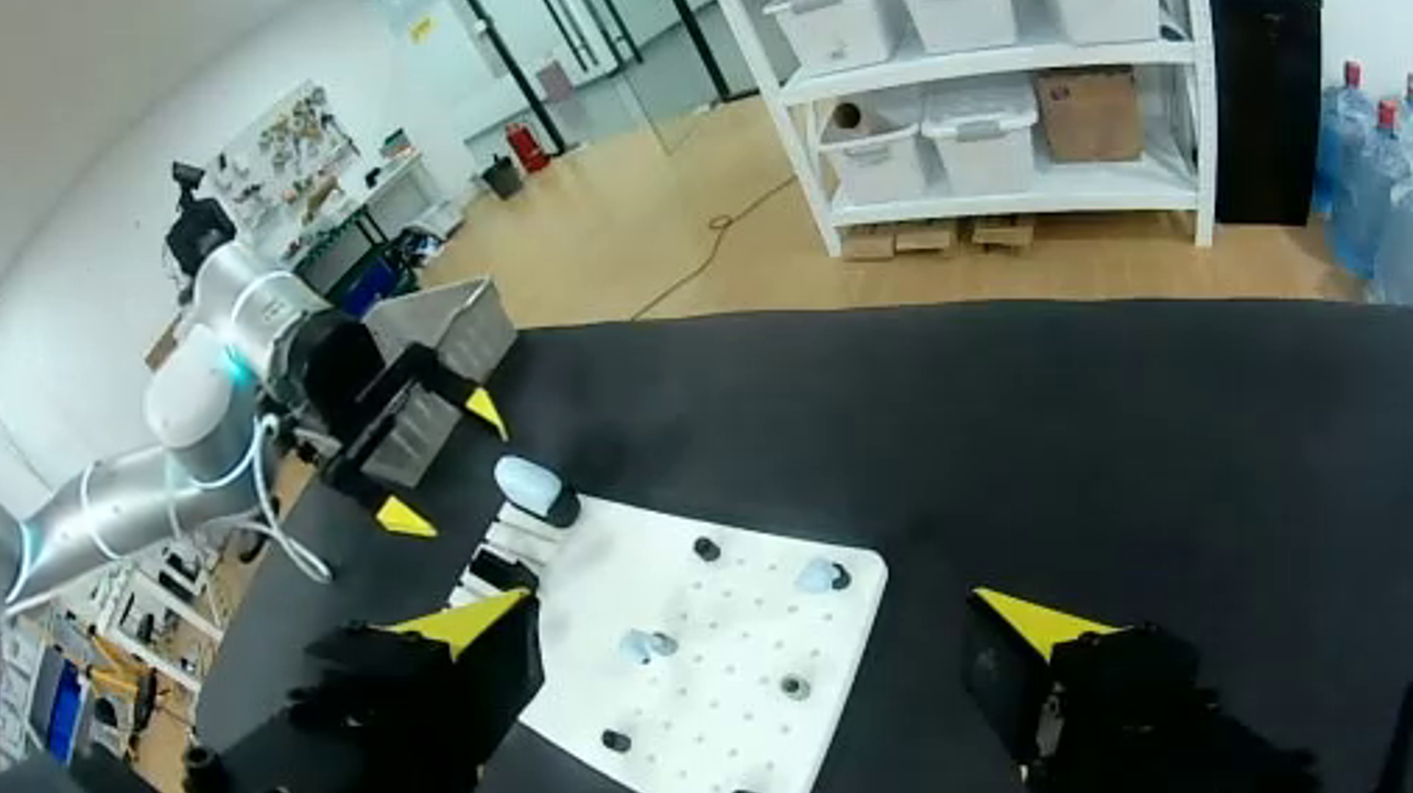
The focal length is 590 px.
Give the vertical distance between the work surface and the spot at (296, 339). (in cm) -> 20.6
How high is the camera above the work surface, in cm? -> 27.1
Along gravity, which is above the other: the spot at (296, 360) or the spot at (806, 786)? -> spot at (296, 360)
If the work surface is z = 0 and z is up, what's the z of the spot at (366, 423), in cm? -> 12.1
